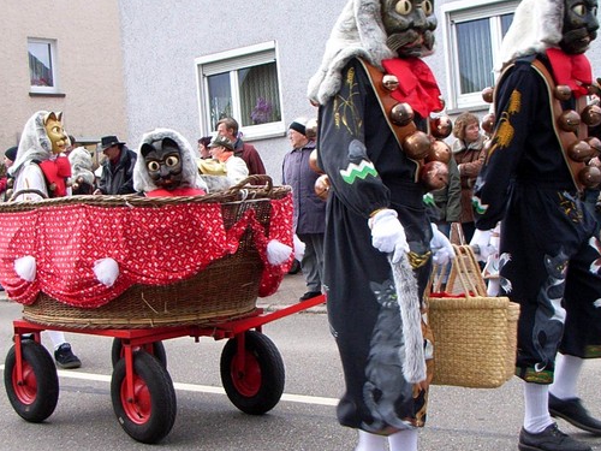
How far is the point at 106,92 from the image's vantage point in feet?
87.4

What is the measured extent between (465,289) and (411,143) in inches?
28.4

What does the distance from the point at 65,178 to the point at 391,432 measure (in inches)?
167

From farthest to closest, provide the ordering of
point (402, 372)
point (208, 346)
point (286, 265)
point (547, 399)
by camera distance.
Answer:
point (208, 346), point (286, 265), point (547, 399), point (402, 372)

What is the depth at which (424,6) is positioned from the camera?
427cm

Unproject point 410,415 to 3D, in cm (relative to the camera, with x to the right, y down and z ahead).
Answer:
(44, 76, 417)

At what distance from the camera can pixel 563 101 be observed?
15.1ft

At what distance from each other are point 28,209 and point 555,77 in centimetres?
302

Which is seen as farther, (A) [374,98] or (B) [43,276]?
(B) [43,276]

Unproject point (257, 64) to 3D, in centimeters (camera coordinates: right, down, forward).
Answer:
(-67, -253, 1615)

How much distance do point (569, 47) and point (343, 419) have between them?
1.96 metres

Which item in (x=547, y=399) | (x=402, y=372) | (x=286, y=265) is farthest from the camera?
(x=286, y=265)

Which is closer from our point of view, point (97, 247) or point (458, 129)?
point (97, 247)

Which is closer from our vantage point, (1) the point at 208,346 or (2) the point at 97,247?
(2) the point at 97,247

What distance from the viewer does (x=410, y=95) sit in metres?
4.23

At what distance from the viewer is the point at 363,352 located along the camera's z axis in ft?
13.7

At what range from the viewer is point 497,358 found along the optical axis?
408cm

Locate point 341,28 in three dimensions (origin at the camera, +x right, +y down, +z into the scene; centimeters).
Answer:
(17, -83, 436)

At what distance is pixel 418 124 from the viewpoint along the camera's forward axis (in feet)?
13.9

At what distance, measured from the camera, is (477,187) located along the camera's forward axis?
461 cm

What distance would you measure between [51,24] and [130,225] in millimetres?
21497

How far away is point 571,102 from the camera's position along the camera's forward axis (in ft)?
15.2

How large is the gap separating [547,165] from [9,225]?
3175 mm
